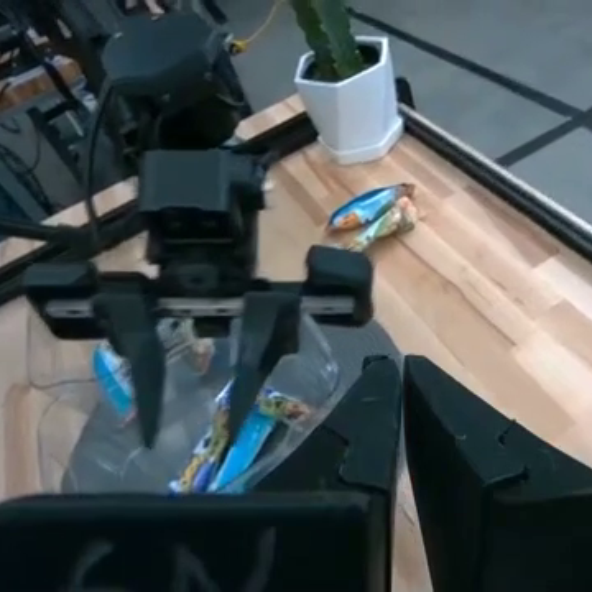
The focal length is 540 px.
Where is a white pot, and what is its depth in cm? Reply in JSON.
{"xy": [352, 106], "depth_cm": 73.3}
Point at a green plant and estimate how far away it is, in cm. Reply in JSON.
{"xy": [334, 25], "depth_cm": 69.3}
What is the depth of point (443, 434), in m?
0.076
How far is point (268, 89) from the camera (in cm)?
296.4
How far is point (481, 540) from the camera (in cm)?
6.4
